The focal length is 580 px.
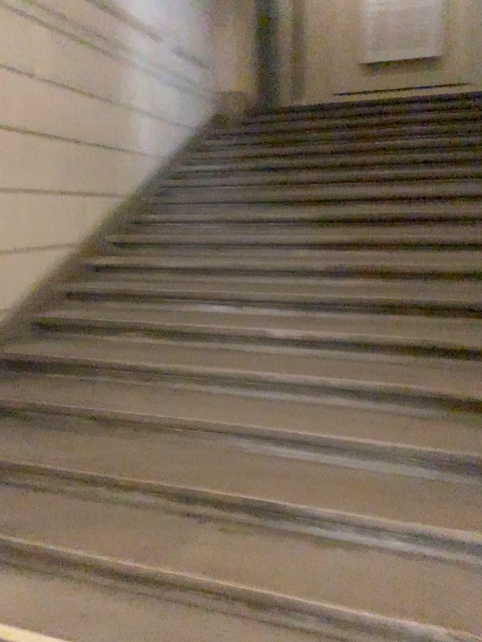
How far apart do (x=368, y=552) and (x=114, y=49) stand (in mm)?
3977

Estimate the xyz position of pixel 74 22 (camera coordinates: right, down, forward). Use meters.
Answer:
(-1.12, -2.01, 3.85)

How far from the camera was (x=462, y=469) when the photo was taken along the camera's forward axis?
2206 mm

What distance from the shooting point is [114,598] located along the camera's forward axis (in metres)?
1.97

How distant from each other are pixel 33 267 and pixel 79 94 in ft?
4.23

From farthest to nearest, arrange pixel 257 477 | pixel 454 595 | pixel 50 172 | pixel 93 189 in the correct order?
pixel 93 189
pixel 50 172
pixel 257 477
pixel 454 595

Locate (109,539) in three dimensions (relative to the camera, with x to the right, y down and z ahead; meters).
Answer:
(-0.48, 0.79, 2.10)

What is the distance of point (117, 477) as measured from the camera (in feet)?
7.71

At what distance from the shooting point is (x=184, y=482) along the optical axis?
2270mm

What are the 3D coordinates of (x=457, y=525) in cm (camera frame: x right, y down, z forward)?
(72, 68, 192)

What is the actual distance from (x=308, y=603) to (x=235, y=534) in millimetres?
416

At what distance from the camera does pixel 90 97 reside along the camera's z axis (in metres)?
4.06

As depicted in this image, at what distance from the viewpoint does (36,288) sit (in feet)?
11.6

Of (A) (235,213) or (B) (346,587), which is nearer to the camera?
(B) (346,587)

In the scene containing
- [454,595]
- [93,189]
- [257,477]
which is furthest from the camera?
[93,189]

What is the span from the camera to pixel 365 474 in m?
2.22

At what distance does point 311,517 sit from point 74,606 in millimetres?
860

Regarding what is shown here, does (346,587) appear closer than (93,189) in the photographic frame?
Yes

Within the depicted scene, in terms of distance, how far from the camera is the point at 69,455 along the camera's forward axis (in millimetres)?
2473

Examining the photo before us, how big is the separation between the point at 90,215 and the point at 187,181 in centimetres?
110

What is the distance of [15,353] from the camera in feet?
9.78

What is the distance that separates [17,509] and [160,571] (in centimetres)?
72

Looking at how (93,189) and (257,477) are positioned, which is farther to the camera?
(93,189)
